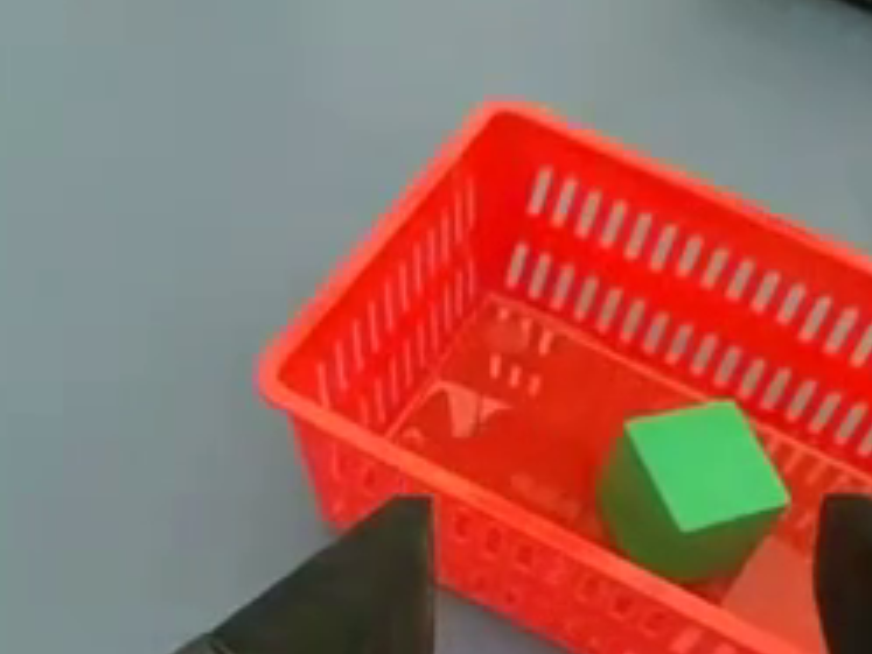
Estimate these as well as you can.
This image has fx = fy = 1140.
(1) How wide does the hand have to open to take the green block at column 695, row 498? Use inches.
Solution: Around 1.5 in
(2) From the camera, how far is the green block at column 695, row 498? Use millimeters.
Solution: Around 251 mm
